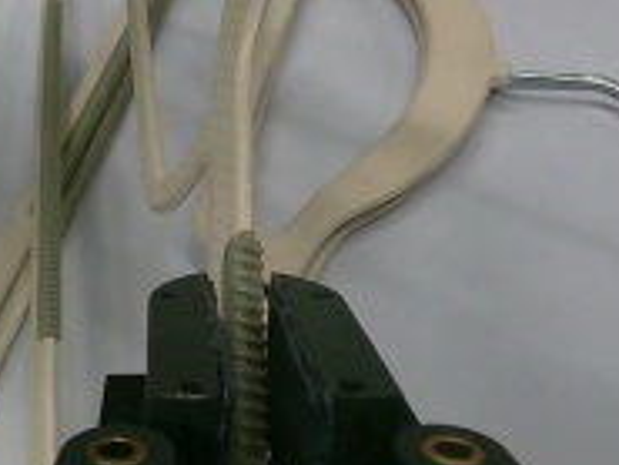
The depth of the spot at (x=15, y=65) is 26.7 cm.
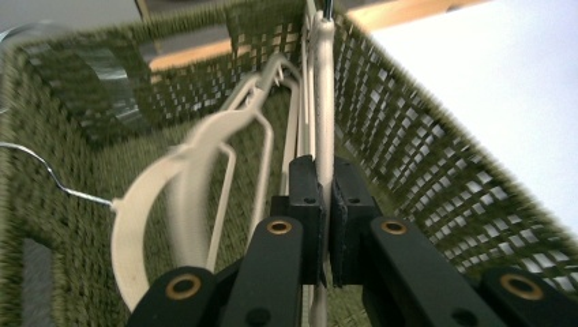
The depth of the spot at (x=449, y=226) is 22.2 cm.
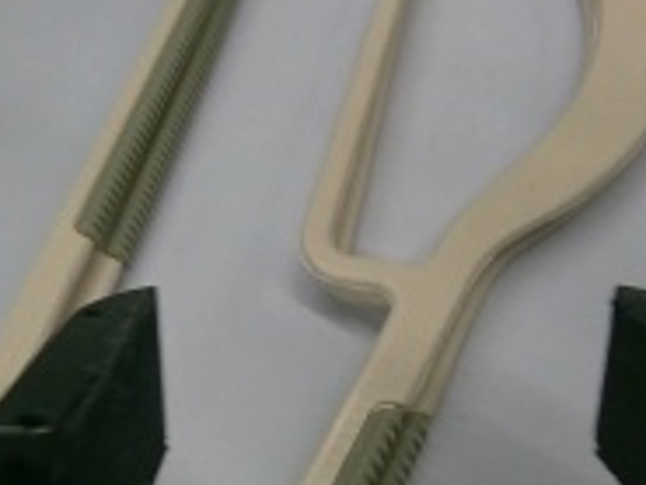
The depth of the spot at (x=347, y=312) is 15.8 cm.
